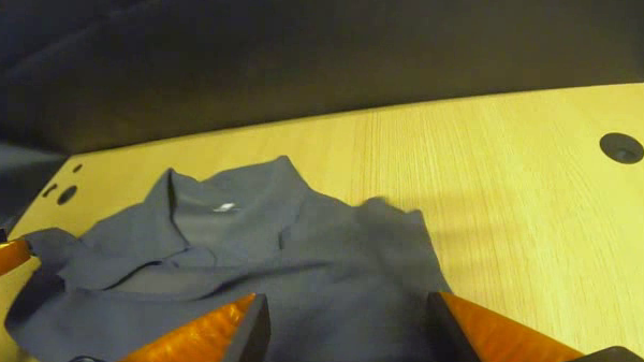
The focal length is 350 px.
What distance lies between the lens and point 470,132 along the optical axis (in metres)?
0.37

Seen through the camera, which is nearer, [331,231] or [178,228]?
[331,231]

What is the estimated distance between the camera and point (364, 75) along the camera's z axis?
0.41 m

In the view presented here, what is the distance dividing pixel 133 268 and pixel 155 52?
28.9 cm

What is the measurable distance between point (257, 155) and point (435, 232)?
0.27 metres

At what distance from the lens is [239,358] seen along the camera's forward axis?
0.324 feet

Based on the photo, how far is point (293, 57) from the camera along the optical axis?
0.38 m

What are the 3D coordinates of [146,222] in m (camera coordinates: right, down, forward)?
(-0.216, 0.062, 0.383)

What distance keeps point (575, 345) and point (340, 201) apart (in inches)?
10.33

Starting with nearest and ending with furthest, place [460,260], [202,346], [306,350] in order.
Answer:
[202,346]
[306,350]
[460,260]

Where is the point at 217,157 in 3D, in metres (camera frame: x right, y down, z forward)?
(-0.151, -0.037, 0.477)

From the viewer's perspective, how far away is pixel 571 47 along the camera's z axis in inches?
12.67

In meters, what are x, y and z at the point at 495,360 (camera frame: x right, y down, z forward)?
(0.054, 0.066, 0.086)

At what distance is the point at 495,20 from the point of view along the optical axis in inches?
12.15

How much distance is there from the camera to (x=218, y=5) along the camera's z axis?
0.31 meters

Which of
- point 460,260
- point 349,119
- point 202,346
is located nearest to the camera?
point 202,346

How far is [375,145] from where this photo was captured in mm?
402

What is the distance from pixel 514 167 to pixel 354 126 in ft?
0.70

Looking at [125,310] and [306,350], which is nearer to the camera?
[306,350]

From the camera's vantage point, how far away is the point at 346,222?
1.009ft

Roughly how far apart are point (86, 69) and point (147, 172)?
0.21m

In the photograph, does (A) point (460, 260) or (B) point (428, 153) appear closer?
(A) point (460, 260)

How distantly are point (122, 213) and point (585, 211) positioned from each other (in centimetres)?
52.6
